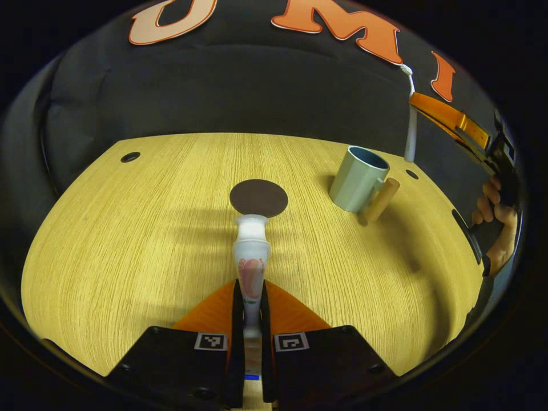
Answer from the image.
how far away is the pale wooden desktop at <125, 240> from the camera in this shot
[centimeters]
roughly 20 cm
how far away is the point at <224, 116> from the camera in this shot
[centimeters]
roughly 49 cm
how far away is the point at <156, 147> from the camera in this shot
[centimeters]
roughly 42 cm
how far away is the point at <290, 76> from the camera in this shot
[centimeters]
roughly 40 cm
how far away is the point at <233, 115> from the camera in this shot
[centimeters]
roughly 49 cm
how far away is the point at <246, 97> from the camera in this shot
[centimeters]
roughly 45 cm
